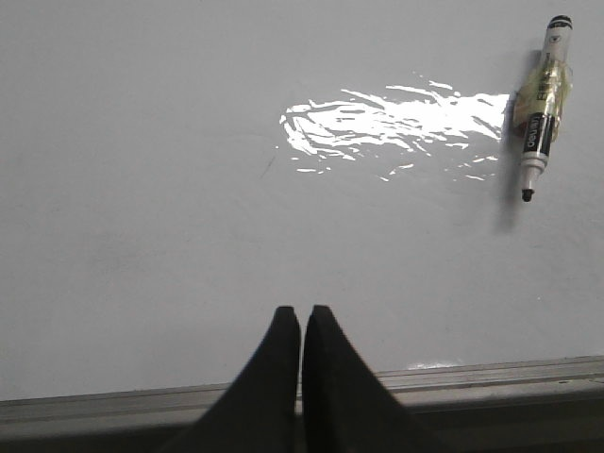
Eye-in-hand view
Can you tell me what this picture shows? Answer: It shows a marker held near the upper right of a glossy whiteboard, with dark gripper tips at the bottom of the view.
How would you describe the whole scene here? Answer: A pale, shiny whiteboard fills most of the view, with a bright patch of light reflecting off its upper part. A marker is attached near the top right, and a metallic edge runs along the bottom of the board. Two dark, pointed gripper tips reach up from the lower edge of the photo.
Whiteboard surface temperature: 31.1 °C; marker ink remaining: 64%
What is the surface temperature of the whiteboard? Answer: 31.1 °C
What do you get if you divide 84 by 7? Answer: 12
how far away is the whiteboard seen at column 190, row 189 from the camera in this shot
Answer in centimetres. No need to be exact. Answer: 28
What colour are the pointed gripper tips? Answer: Black
